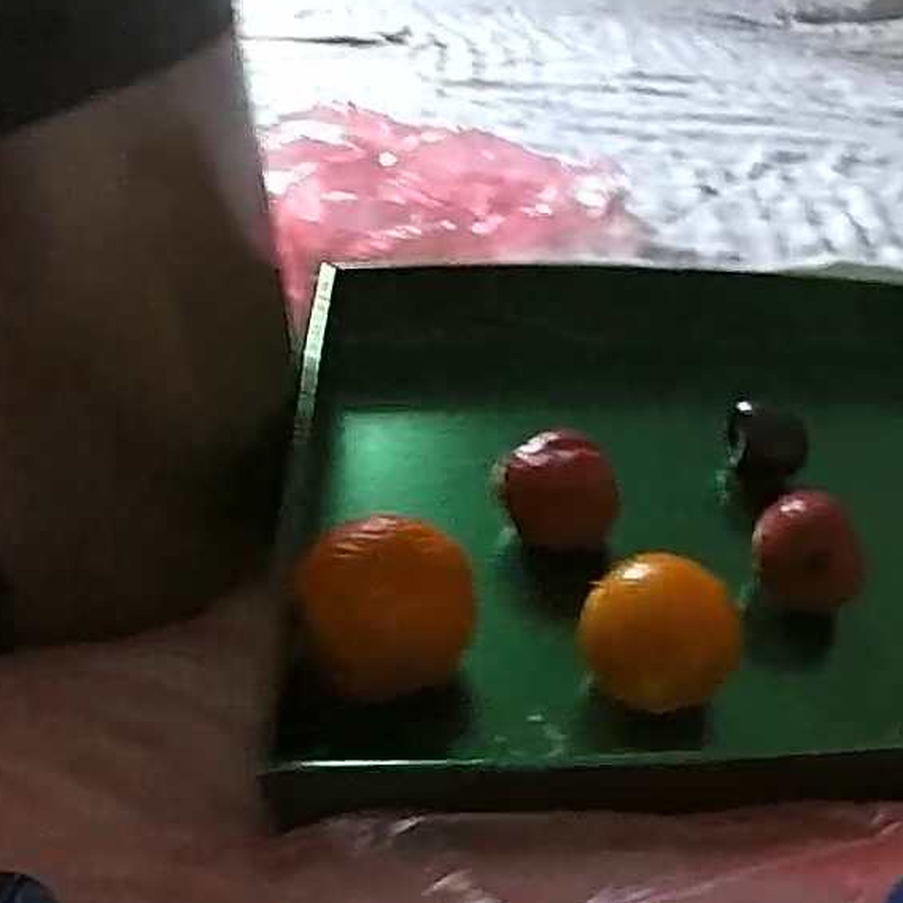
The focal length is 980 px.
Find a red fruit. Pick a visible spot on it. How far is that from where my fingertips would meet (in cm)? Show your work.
Where the fingertips would meet: pixel (478, 862), depth ~ 12.9 cm
Red fruit: pixel (555, 484), depth ~ 26.8 cm
Forward = object depth - fingertip depth = 26.8 - 12.9 = 13.9 cm
Right of the fingertips ~ 2.2 cm
Down from the fingertips ~ -6.6 cm
Straight-line distance = sqrt(forward**2 + right**2 + down**2) = sqrt(13.9**2 + 2.2**2 + (-6.6)**2) = 15.5 cm
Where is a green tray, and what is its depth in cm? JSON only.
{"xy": [431, 369], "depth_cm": 35.1}
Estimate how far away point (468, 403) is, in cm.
33.5
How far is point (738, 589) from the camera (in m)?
0.272
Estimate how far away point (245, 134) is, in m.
0.226
